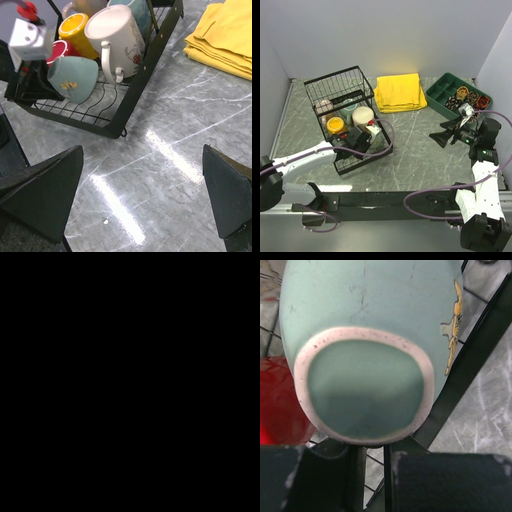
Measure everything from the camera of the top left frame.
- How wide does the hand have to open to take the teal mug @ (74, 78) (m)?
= 0.080
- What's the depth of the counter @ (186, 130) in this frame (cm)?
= 38.8
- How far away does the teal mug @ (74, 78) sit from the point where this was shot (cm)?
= 35.1
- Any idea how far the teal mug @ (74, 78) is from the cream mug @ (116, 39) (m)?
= 0.111
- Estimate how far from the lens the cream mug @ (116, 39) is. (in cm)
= 38.4
